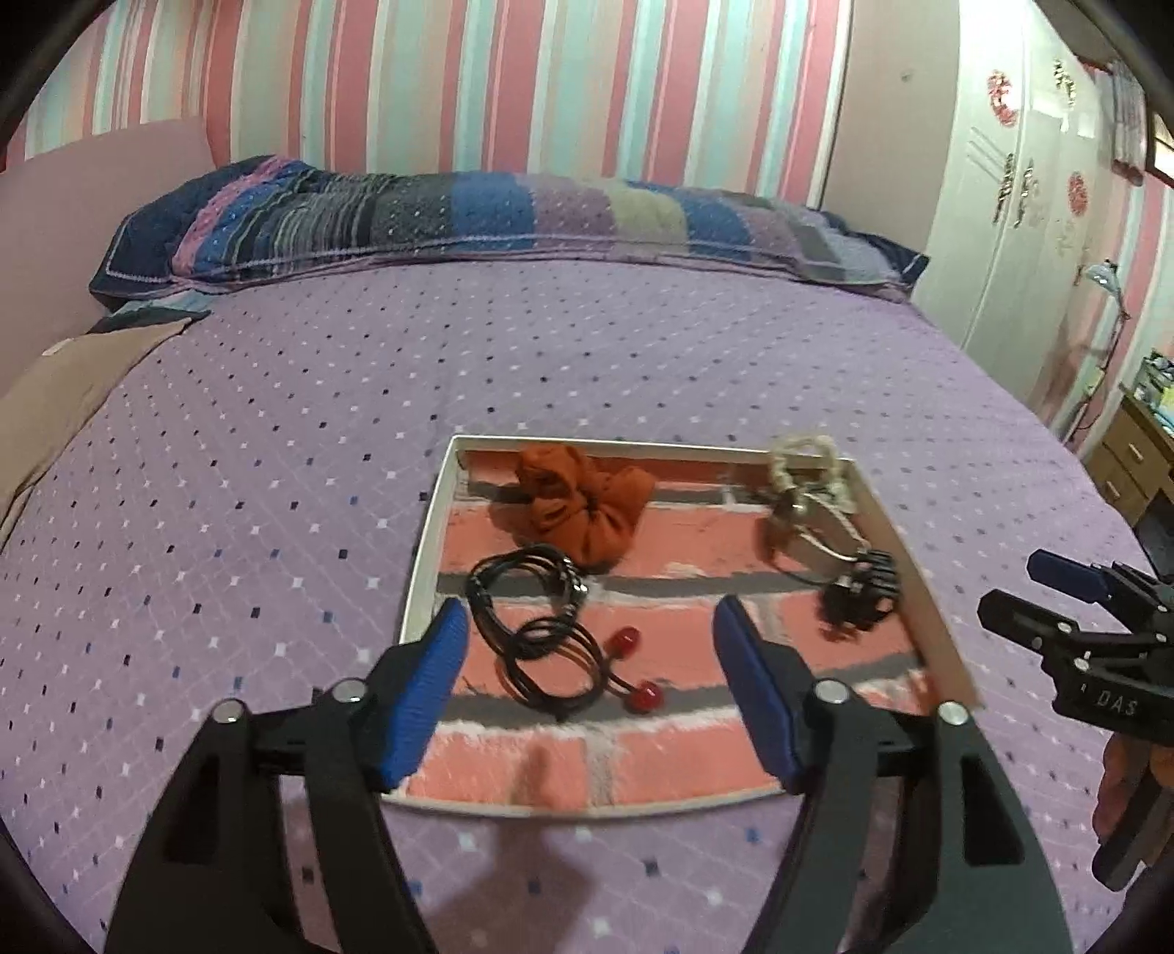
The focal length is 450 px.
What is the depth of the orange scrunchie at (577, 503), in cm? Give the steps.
Actual size ≈ 7.3 cm
Edge pixels: (524, 490), (635, 525)
Size in the image = √((635 − 524)² + (525 − 490)²) = 116 px
Distance = focal length × actual size / size in the image = 450 × 7.3 / 116 = 28.3 cm
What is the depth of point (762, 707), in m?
0.07
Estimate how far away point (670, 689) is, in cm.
22.2
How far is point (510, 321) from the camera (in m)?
0.55
